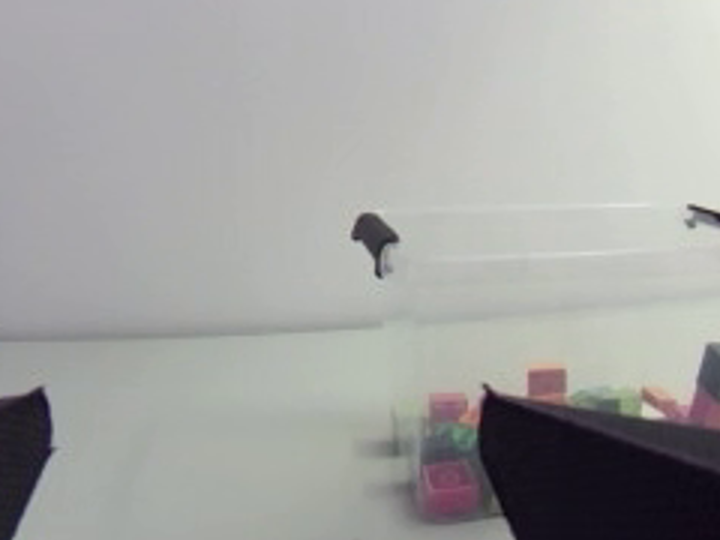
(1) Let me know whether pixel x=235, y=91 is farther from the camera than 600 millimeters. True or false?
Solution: true
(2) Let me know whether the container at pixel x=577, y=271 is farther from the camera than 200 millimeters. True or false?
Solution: true
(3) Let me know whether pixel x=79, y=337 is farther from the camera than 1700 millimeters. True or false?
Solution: false
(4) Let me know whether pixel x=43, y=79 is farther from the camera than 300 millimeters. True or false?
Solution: true
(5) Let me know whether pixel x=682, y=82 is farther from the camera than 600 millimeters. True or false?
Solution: true
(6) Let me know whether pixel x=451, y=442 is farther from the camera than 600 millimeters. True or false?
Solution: false
